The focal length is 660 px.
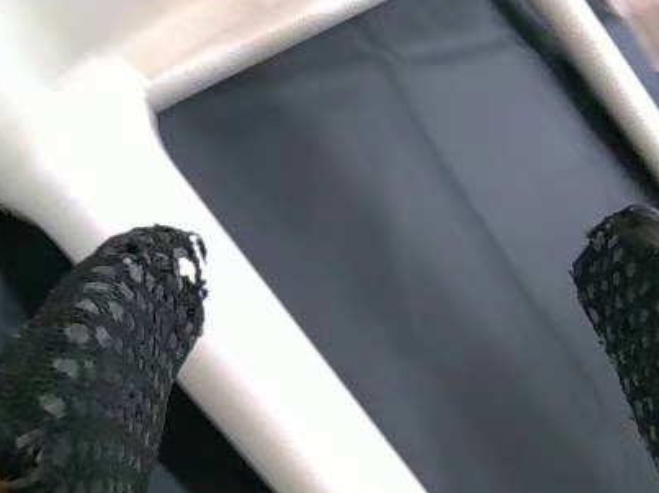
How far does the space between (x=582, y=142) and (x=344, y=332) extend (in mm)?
316

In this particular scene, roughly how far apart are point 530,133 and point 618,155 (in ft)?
0.39

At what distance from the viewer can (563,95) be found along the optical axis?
0.49m

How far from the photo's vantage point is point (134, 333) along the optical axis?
7.7 centimetres

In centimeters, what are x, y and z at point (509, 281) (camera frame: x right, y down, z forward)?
(9.1, 1.8, 33.5)

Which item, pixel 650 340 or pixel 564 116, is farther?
pixel 564 116

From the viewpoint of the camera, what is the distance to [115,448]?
6.9 centimetres

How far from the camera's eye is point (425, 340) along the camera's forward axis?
271mm

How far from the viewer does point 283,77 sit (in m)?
0.28

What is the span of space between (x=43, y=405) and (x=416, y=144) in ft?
0.94

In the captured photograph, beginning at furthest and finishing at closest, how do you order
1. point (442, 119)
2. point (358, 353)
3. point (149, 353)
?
1. point (442, 119)
2. point (358, 353)
3. point (149, 353)

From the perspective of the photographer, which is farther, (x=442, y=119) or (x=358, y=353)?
(x=442, y=119)

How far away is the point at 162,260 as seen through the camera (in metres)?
0.09

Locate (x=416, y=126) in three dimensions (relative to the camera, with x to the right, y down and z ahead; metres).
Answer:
(0.045, -0.062, 0.340)

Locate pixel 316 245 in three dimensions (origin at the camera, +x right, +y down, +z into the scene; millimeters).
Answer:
(-5, 0, 251)

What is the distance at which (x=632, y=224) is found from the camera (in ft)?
0.30

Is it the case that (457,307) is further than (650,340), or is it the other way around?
(457,307)

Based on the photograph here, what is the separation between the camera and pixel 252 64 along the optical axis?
0.27m

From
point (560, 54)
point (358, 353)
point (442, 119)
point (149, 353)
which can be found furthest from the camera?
point (560, 54)

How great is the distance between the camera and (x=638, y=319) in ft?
0.28

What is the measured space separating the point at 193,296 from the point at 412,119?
263 millimetres

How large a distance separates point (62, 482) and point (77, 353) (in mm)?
13
